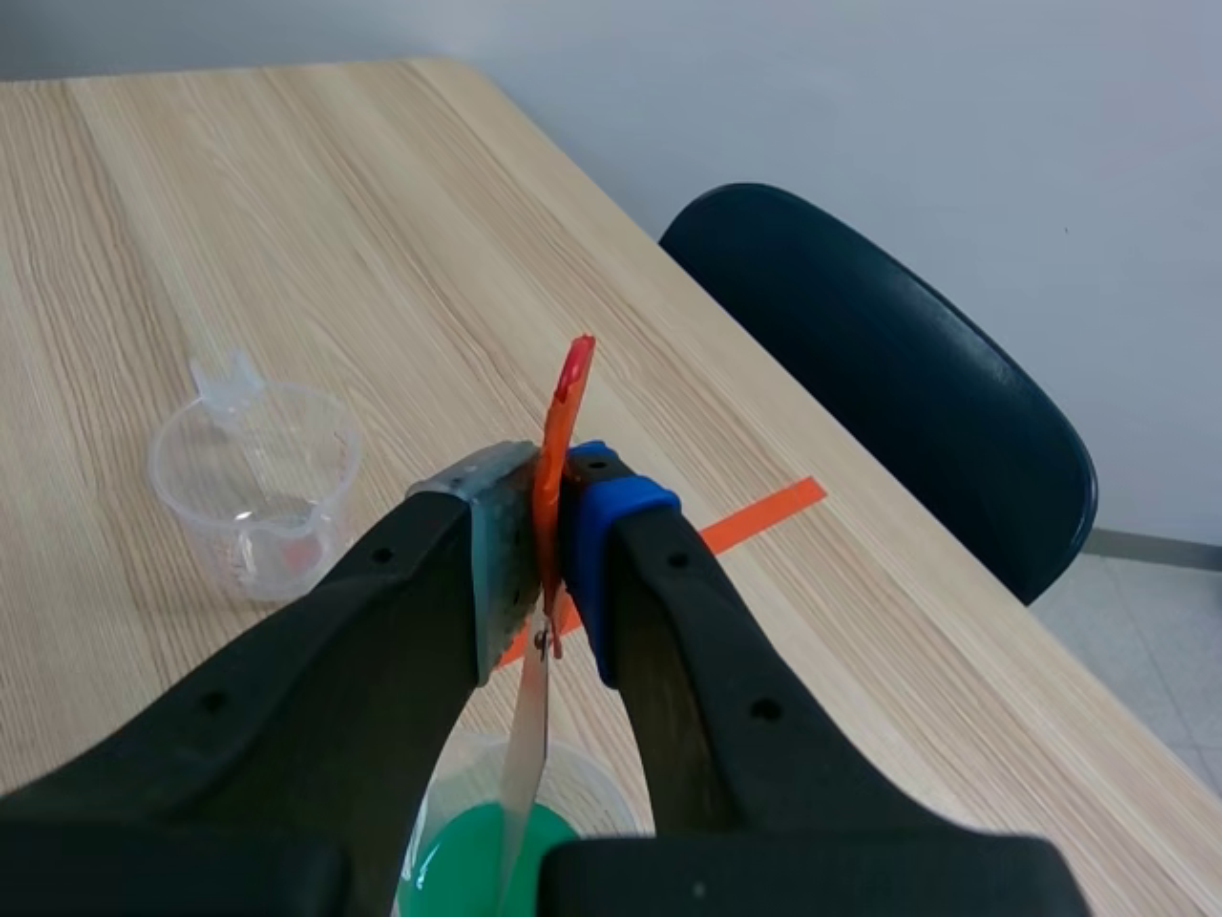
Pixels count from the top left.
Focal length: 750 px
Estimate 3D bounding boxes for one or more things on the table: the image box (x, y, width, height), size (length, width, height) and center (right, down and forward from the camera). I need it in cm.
clear plastic cup: [149, 355, 212, 247], [12.3, 9.2, 8.6], [-18.2, 1.1, 39.8] cm

